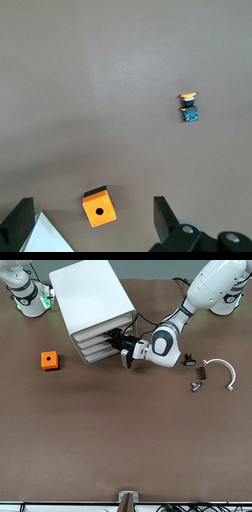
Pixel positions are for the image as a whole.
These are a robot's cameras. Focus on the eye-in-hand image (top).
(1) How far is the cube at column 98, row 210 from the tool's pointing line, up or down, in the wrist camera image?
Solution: 21.6 cm down.
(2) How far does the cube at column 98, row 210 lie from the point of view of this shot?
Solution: 56.2 cm.
